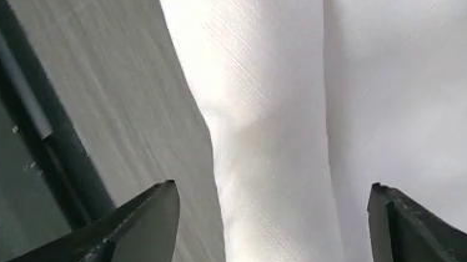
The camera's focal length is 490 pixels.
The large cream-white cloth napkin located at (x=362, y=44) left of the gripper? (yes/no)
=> No
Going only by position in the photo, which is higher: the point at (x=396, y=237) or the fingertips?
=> The fingertips
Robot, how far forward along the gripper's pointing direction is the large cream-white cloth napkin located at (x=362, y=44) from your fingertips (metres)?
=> 0.063 m
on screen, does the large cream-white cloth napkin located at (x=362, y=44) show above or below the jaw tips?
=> Above
